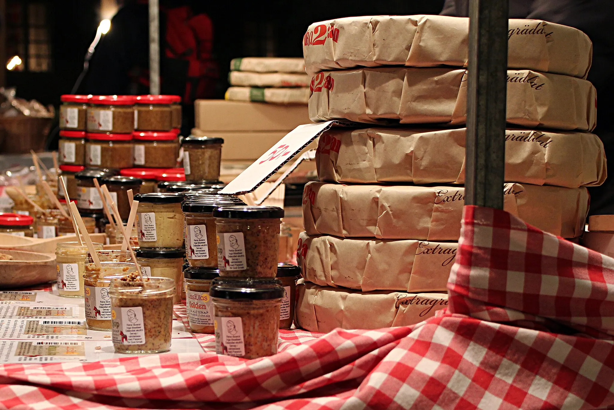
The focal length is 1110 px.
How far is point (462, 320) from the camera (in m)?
0.95
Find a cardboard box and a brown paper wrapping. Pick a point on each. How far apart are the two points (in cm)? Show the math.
Cardboard box: pixel (248, 116), depth ≈ 217.2 cm
Brown paper wrapping: pixel (448, 157), depth ≈ 107.3 cm
Difference in the image plane ≈ 28.2 cm
Depth difference = 217.2 - 107.3 = 109.9 cm
Distance = √(difference in the image plane² + depth difference²) = √(28.2² + 109.9²) = 113.5 cm
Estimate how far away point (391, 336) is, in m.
0.97
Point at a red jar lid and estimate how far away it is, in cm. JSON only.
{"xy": [111, 100], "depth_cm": 172.3}
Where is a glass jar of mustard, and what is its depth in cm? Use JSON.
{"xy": [246, 316], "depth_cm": 99.8}
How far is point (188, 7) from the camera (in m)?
2.79
